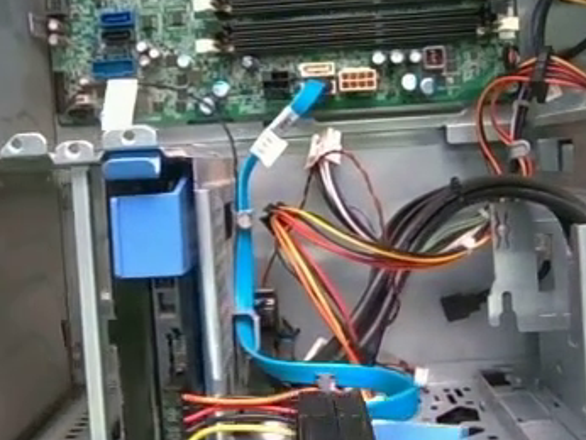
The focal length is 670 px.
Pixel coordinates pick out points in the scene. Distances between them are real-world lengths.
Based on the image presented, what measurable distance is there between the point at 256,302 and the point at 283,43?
0.132m

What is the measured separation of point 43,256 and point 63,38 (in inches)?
4.47

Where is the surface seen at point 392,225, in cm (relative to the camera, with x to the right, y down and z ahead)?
(4.7, 0.2, 32.3)

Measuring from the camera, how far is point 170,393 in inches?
8.41

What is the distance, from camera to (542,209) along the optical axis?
12.02 inches

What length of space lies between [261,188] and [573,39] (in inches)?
7.25

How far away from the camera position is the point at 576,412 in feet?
1.033

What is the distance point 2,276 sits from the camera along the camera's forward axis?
0.291 meters

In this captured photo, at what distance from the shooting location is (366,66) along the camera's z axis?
34.2cm

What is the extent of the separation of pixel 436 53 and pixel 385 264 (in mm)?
120

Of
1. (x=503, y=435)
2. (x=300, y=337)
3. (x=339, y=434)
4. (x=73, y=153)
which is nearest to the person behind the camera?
(x=339, y=434)

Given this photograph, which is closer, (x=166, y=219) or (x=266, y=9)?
(x=166, y=219)

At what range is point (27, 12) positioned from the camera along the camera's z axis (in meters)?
0.325

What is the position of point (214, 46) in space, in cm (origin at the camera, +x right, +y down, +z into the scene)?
(-3.9, -8.7, 32.9)

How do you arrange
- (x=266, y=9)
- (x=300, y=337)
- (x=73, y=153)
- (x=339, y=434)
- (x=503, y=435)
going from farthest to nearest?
(x=300, y=337) → (x=266, y=9) → (x=503, y=435) → (x=73, y=153) → (x=339, y=434)

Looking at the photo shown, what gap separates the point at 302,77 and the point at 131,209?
0.160 metres

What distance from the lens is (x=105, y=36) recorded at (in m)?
0.337

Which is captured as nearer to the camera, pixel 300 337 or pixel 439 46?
pixel 439 46

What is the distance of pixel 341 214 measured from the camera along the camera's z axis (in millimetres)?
333

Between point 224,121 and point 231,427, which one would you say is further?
point 224,121

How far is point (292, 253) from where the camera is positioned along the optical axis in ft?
0.985

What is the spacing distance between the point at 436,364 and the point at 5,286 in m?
0.224

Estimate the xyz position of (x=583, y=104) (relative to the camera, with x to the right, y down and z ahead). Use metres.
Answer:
(0.136, -0.054, 0.309)
